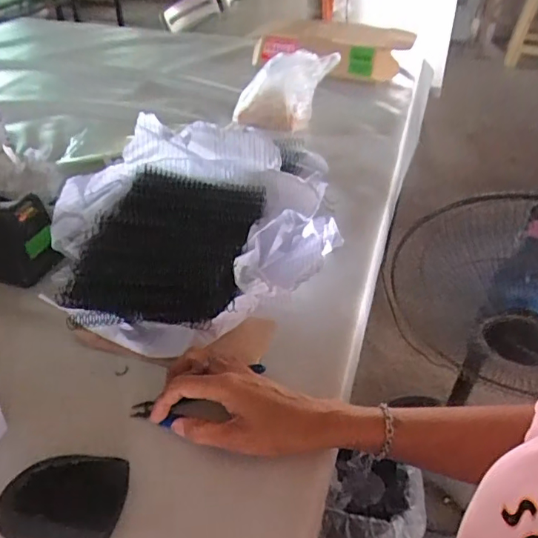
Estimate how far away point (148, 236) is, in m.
0.548
